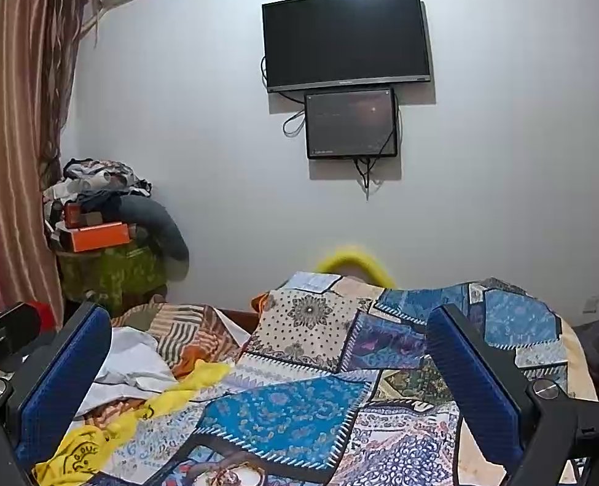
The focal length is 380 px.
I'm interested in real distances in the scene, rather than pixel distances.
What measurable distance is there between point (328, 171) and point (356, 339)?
99.7 centimetres

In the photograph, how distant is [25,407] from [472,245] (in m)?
1.738

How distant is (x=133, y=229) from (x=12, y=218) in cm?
68.3

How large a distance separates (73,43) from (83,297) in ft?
5.269

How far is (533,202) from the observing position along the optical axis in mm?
1455

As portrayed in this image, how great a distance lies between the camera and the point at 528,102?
1.361 m

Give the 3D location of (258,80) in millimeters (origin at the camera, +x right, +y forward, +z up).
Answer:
(-187, 1692, 778)

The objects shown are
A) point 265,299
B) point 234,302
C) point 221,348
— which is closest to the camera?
point 265,299

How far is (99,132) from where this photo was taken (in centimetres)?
203.2

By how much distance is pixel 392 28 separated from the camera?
1398 mm

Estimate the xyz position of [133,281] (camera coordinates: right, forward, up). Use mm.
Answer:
(-818, 1759, -205)

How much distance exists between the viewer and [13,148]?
153.5 centimetres

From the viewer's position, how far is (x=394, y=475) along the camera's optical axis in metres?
0.372

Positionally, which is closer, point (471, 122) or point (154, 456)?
point (154, 456)

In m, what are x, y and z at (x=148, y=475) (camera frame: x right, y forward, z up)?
(-0.200, 0.432, -0.337)

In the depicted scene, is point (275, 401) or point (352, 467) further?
point (275, 401)

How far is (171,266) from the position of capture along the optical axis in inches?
81.44

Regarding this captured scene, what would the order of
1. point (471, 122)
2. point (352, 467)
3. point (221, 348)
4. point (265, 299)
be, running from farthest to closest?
point (471, 122), point (221, 348), point (265, 299), point (352, 467)

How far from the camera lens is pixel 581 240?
1415 mm

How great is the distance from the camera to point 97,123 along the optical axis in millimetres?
2024

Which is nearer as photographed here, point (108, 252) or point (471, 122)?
point (471, 122)

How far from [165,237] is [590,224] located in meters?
2.096

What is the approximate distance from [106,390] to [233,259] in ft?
3.902
